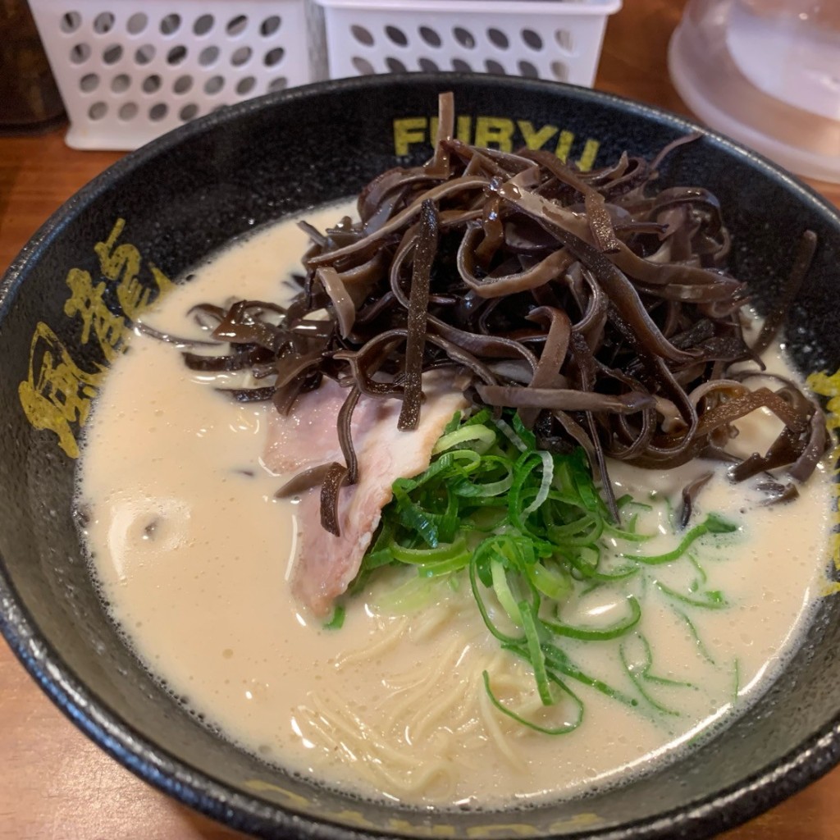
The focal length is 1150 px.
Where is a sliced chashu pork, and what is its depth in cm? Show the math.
Pixel: (374, 475)
Endpoints: (293, 591), (431, 372)
Apparent size = sqrt((431 - 293)^2 + (591 - 372)^2) = 259 px
Actual size ≈ 5.8 cm
Depth = focal length * actual size / apparent size = 1150 * 5.8 / 259 = 25.8 cm
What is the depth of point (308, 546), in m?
0.26
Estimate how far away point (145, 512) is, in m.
0.27
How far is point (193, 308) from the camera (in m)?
0.31
